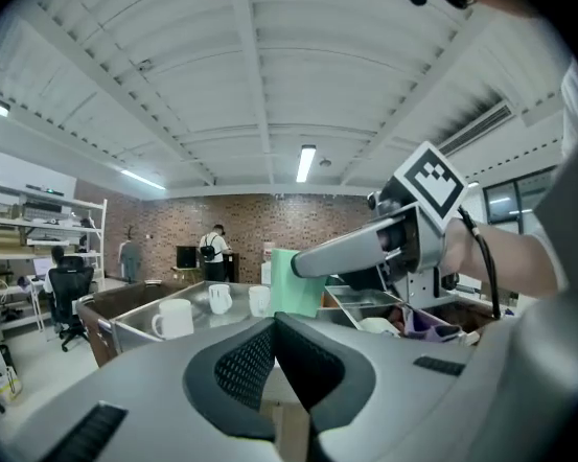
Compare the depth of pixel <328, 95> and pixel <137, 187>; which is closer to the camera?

That would be pixel <328, 95>.

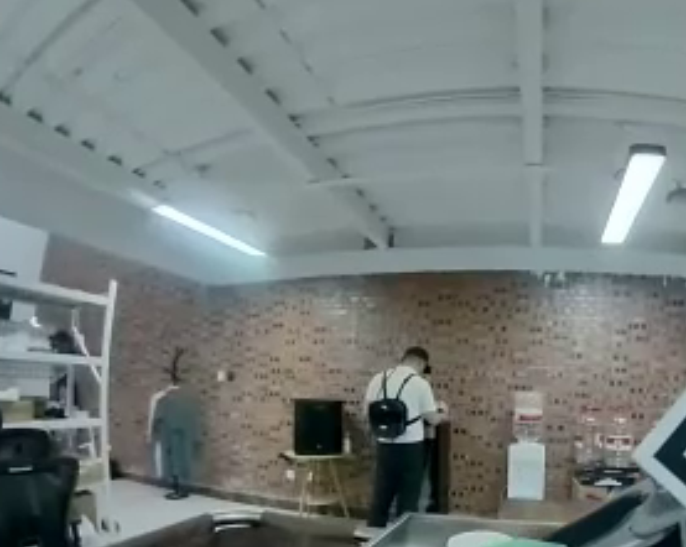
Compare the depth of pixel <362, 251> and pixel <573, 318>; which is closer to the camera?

That would be pixel <573, 318>.

